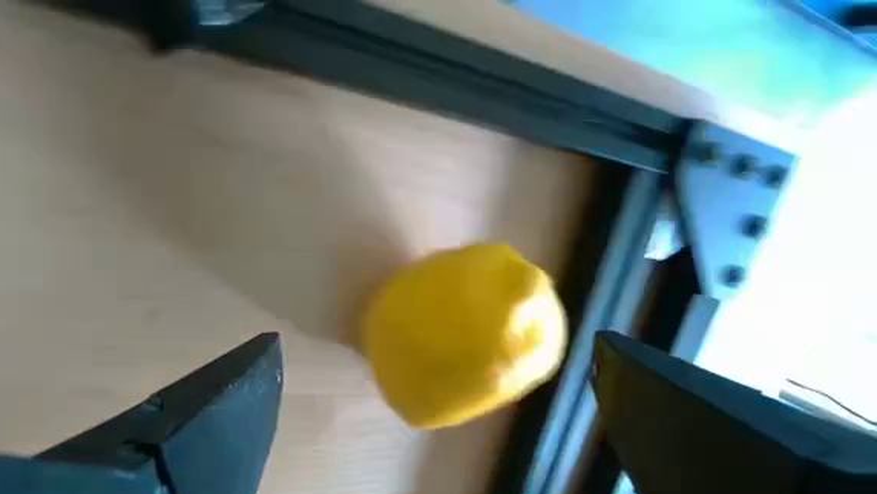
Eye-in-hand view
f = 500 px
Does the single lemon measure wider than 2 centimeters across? yep
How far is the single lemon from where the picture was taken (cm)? 12.9 centimeters
